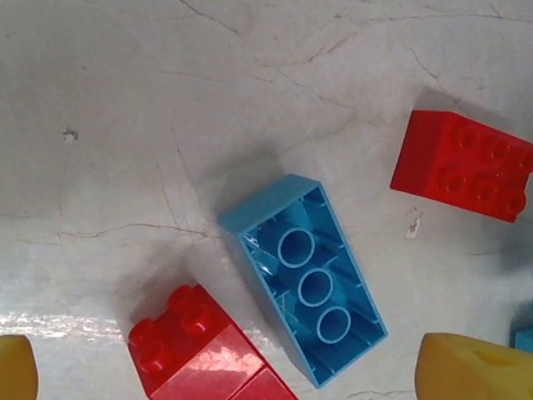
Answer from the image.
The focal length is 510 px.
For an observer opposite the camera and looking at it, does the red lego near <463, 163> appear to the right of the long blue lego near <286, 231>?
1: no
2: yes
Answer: 1
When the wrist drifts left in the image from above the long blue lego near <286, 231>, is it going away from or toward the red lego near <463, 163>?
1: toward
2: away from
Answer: 2
